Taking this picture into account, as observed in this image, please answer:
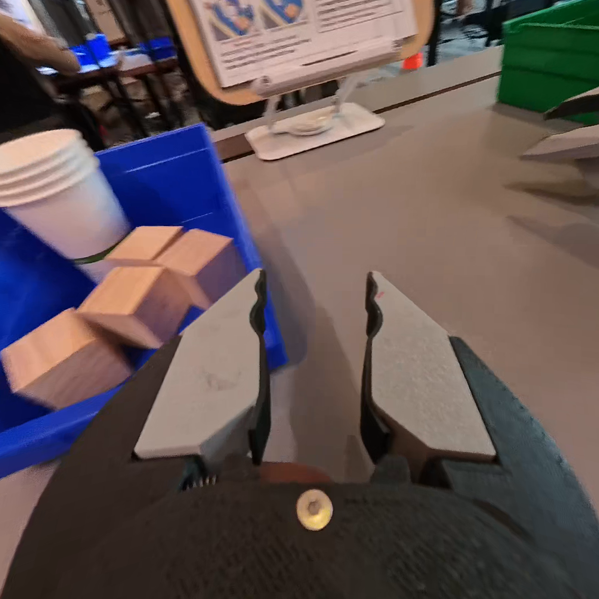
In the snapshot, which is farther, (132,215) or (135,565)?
(132,215)

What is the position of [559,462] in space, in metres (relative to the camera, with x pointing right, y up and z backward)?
(0.052, -0.033, -0.057)

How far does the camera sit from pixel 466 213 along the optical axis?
31.5 cm

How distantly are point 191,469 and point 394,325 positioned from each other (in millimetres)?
68

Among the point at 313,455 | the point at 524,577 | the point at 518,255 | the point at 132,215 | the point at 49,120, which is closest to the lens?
the point at 524,577

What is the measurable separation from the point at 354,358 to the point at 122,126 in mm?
4442

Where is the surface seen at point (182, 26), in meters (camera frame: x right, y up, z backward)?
(-0.134, 0.315, -0.358)

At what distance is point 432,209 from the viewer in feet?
1.09

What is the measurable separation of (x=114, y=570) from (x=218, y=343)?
0.175 feet

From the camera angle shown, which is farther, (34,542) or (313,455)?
(313,455)

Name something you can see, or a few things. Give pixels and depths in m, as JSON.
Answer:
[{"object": "grey table", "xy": [444, 271], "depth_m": 0.269}, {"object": "white stand", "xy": [316, 123], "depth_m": 0.536}, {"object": "blue bin", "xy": [176, 178], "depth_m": 0.375}, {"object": "green bin", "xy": [580, 57], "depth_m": 0.362}]

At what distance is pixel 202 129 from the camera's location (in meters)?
0.35

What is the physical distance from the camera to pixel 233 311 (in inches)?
4.12

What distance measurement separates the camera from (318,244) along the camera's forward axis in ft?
1.08

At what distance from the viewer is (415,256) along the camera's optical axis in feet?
0.94

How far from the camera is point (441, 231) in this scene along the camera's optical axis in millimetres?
304

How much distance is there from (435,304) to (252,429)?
217 mm

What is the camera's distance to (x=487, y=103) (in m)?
0.50
